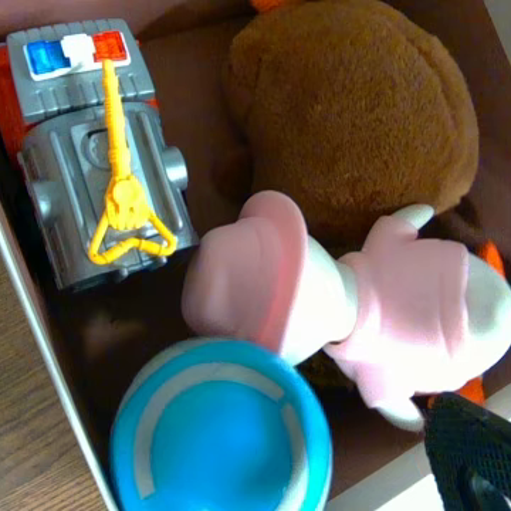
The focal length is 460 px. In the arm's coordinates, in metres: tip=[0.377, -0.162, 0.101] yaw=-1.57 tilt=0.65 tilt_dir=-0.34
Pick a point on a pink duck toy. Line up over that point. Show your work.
Pink duck toy: pixel (406, 310)
Going straight down, the gripper lands at: (188, 403)
Gap right in the picture ≈ 0.072 m
Gap up in the picture ≈ 0.025 m
Picture right, in the arm's axes = (cos(yaw), sin(yaw)) = (cos(-1.57), sin(-1.57)) = (0.001, -1.000)
Picture up, in the arm's axes = (-sin(yaw), cos(yaw)) = (1.000, 0.001)
Move = gap right * picture right + gap up * picture up = 0.072 * (0.001, -1.000) + 0.025 * (1.000, 0.001) = (0.025, -0.072) m
Target = tip + move = (0.377, -0.162) + (0.025, -0.072) = (0.402, -0.234) m
Distance to move = sqrt(0.025^2 + (-0.072)^2) = 0.076 m
Lined up before moving (within 0.02 m)? 0.076 >= 0.02, so no
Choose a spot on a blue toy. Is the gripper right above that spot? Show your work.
Blue toy: pixel (220, 432)
Going straight down, the gripper lands at: (188, 403)
Gap right in the picture ≈ 0.008 m
Gap up in the picture ≈ -0.007 m
Picture right, in the arm's axes = (cos(yaw), sin(yaw)) = (cos(-1.57), sin(-1.57)) = (0.001, -1.000)
Picture up, in the arm's axes = (-sin(yaw), cos(yaw)) = (1.000, 0.001)
Move = gap right * picture right + gap up * picture up = 0.008 * (0.001, -1.000) + (-0.007) * (1.000, 0.001) = (-0.007, -0.008) m
Target = tip + move = (0.377, -0.162) + (-0.007, -0.008) = (0.370, -0.170) m
Distance to move = sqrt((-0.007)^2 + (-0.008)^2) = 0.011 m
Lined up (within 0.02 m)? 0.011 < 0.02, so yes
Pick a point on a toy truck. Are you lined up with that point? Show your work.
Toy truck: pixel (54, 61)
Going straight down, the gripper lands at: (188, 403)
Gap right in the picture ≈ -0.038 m
Gap up in the picture ≈ 0.095 m
Picture right, in the arm's axes = (cos(yaw), sin(yaw)) = (cos(-1.57), sin(-1.57)) = (0.001, -1.000)
Picture up, in the arm's axes = (-sin(yaw), cos(yaw)) = (1.000, 0.001)
Move = gap right * picture right + gap up * picture up = -0.038 * (0.001, -1.000) + 0.095 * (1.000, 0.001) = (0.095, 0.038) m
Target = tip + move = (0.377, -0.162) + (0.095, 0.038) = (0.472, -0.124) m
Distance to move = sqrt(0.095^2 + 0.038^2) = 0.102 m
Lined up (within 0.02 m)? 0.102 >= 0.02, so no
